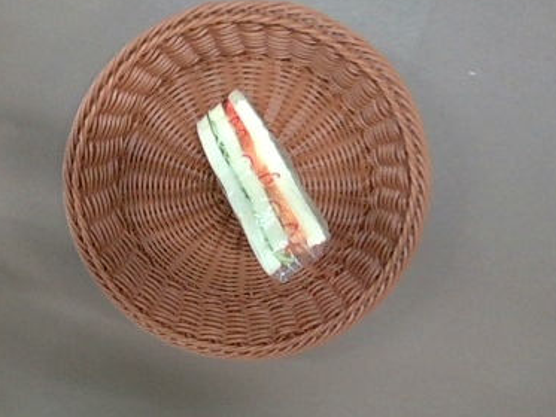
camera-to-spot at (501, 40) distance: 51.1 cm
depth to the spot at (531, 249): 55.8 cm
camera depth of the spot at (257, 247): 42.1 cm
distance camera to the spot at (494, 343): 57.8 cm
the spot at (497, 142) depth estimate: 53.1 cm
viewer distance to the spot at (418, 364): 57.9 cm
